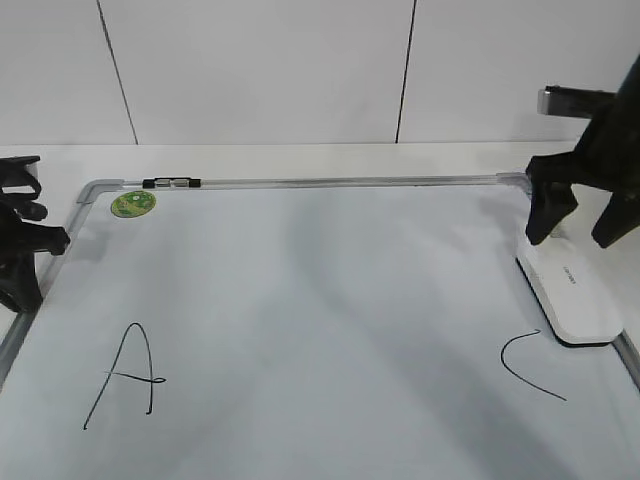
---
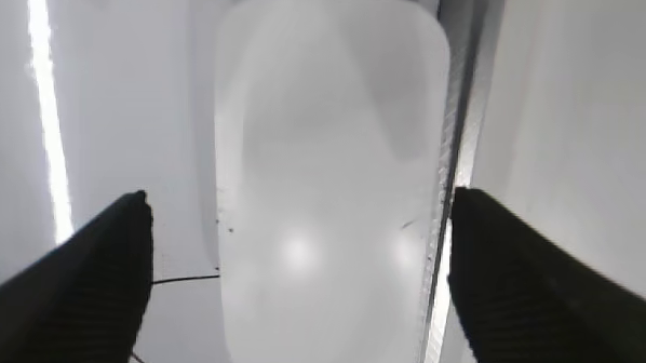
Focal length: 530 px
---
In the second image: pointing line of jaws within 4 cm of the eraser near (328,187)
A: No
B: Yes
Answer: B
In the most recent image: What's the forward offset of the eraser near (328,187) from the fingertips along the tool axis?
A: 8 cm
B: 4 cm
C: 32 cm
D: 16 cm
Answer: B
